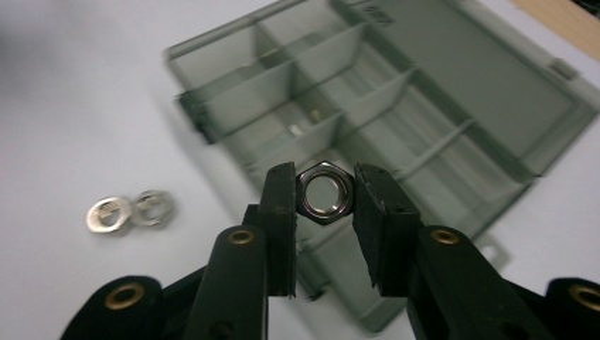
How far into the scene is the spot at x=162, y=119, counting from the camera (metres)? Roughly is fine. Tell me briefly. The spot at x=162, y=119 is at a depth of 0.22 metres.
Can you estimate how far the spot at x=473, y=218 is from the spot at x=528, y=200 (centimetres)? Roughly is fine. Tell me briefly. The straight-line distance between the spot at x=528, y=200 and the spot at x=473, y=218 is 5 centimetres.
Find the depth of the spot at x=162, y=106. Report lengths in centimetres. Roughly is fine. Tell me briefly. The spot at x=162, y=106 appears at a camera distance of 22 centimetres.
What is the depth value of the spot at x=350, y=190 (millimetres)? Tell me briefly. Measured from the camera, the spot at x=350, y=190 is 96 millimetres away.
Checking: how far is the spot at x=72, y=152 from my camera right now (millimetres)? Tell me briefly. The distance from the camera to the spot at x=72, y=152 is 202 millimetres.
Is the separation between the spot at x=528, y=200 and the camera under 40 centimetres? Yes.
